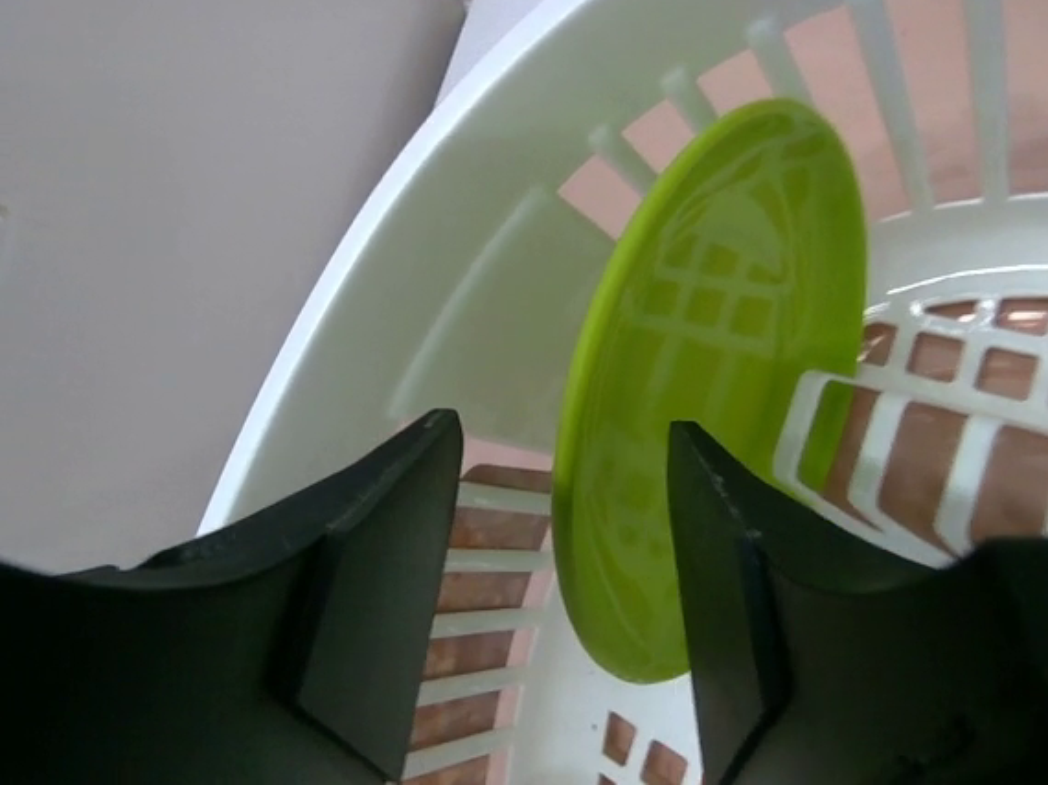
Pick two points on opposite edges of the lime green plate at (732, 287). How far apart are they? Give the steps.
True size ≈ 12.6 cm
Opposite edges: (568, 607), (833, 131)
Size in pixels = √((833 − 568)² + (607 − 131)²) = 545 px
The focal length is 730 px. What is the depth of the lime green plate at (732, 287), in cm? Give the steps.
Depth = focal length × true size ÷ size in pixels = 730 × 12.6 ÷ 545 = 16.9 cm
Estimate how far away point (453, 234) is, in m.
0.17
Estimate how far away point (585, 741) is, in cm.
26.6
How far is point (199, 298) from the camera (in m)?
0.36
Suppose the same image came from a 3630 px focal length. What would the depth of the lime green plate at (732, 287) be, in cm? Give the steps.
Depth = focal length × true size ÷ size in pixels = 3630 × 12.6 ÷ 545 = 83.9 cm
